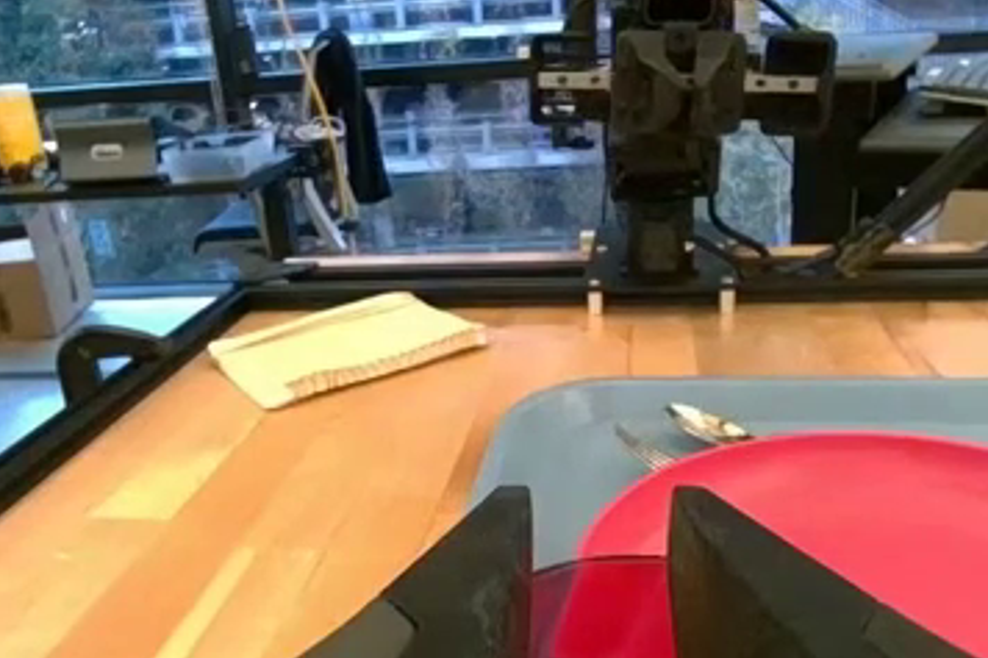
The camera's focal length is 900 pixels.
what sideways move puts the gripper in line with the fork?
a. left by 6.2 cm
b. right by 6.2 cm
b
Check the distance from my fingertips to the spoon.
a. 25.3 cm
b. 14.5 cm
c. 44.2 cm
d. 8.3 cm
c
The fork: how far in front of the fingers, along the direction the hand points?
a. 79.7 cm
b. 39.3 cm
b
